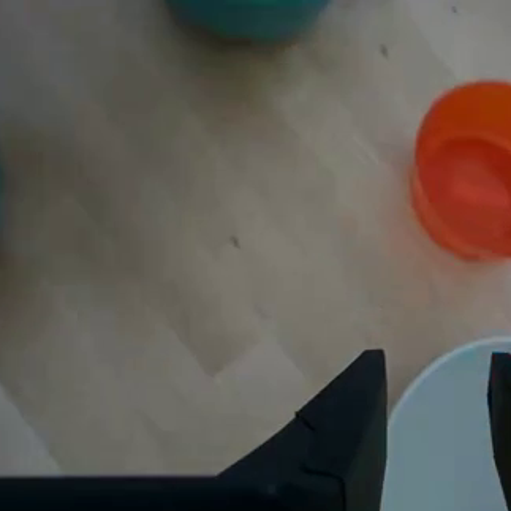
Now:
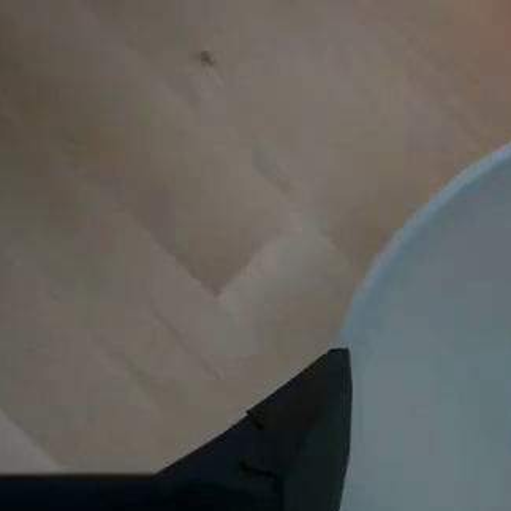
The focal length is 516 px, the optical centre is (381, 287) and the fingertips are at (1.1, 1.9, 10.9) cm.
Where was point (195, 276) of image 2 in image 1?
[200, 363]
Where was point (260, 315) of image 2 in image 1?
[239, 394]
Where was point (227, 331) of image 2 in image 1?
[216, 401]
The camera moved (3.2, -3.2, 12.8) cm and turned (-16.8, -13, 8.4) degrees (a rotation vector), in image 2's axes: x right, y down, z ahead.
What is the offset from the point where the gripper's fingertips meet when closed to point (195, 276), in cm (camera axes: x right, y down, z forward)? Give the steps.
Match in image 1: (200, 363)
Lens distortion: small
Corrected for the turn = (200, 363) rotated by (16.8, 13, -8.4) degrees = (326, 227)
Disparity in x = 326 - 195 = 131 px
Pixels from centre = 326 - 381 = -55 px
Depth = (focal length × move right - pixels from centre × move ahead) / disparity = (516 × 3.2 - (-55) × 12.8) / 131 = (1651.2 - (-704)) / 131 = 2355.2 / 131 = 18.0 cm
Right of the camera = (x - centre x) × depth / focal length = (195 - 381) × 18.0 / 516 = -6.5 cm
Down from the camera = (y - centre y) × depth / focal length = (276 - 287) × 18.0 / 516 = -0.4 cm
From the fingertips = (right, down, depth) - fingertips = (-6.5, -0.4, 18.0) - (1.1, 1.9, 10.9) = (-7.6, -2.3, 7.1) cm
Between the fingers? no
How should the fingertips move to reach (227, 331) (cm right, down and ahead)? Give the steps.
Match in image 1: (216, 401)
Lens distortion: small
Corrected for the turn = (216, 401) rotated by (16.8, 13, -8.4) degrees = (347, 259)
Disparity in x = 347 - 227 = 120 px
Pixels from centre = 347 - 381 = -34 px
Depth = (focal length × move right - pixels from centre × move ahead) / disparity = (516 × 3.2 - (-34) × 12.8) / 120 = (1651.2 - (-435.2)) / 120 = 2086.4 / 120 = 17.4 cm
Right of the camera = (x - centre x) × depth / focal length = (227 - 381) × 17.4 / 516 = -5.2 cm
Down from the camera = (y - centre y) × depth / focal length = (331 - 287) × 17.4 / 516 = 1.5 cm
From the fingertips = (right, down, depth) - fingertips = (-5.2, 1.5, 17.4) - (1.1, 1.9, 10.9) = (-6.3, -0.4, 6.5) cm
Between the fingers? no
